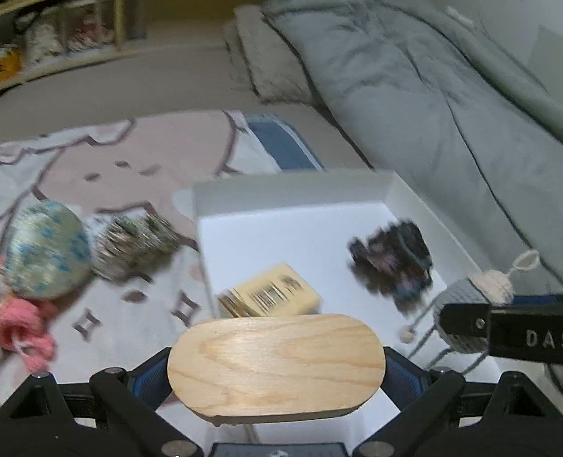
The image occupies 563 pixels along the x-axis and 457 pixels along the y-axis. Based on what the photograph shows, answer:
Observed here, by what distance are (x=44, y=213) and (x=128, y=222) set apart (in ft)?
0.274

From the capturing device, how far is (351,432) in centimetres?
21.6

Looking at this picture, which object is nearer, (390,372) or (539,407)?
(539,407)

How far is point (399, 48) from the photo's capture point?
25.03 inches

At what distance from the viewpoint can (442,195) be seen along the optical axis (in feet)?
1.422

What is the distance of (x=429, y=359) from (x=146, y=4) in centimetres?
136.2

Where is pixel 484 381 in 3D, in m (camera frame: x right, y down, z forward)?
(0.203, 0.143, 0.260)

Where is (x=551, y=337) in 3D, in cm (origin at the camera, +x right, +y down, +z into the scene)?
(9.6, 3.4, 8.5)

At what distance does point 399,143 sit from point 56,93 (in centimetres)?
81.1

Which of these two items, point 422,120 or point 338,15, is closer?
point 422,120

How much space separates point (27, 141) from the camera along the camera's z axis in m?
0.473

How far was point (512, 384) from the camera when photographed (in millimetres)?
73

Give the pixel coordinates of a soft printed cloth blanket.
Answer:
[54, 170]

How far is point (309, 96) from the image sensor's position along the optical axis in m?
0.740

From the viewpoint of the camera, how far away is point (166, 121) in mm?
534

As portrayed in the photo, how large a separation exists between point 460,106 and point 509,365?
43.1cm

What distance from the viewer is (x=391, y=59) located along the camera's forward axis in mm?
612

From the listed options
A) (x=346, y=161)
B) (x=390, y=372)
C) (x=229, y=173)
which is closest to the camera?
(x=390, y=372)
